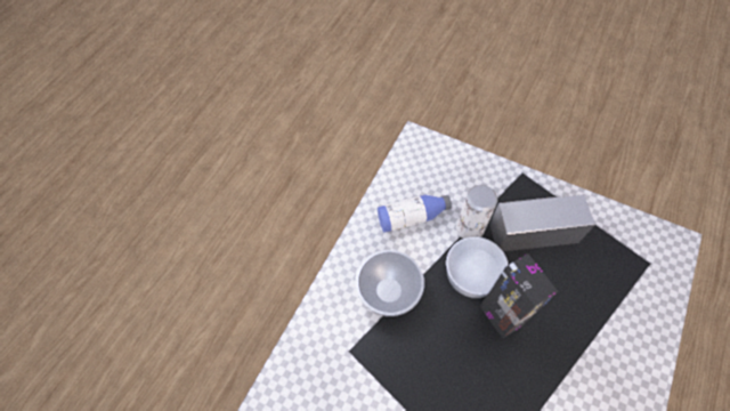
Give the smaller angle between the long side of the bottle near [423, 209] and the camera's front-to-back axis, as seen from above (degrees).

77°

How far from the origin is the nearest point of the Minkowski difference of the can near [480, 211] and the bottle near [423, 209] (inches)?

0.9 inches

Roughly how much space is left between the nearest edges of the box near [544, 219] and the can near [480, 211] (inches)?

0.6 inches

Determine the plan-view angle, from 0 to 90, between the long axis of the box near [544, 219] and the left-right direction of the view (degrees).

6°

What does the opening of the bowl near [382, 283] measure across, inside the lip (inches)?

4.4 inches

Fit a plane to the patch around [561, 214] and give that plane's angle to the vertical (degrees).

90°

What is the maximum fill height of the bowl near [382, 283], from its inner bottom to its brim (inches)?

2.0 inches

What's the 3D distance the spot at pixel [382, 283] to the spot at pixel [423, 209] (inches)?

6.4 inches

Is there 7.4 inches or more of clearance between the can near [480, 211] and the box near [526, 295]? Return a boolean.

False

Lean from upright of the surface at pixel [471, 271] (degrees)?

90°

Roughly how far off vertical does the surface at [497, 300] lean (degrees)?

0°

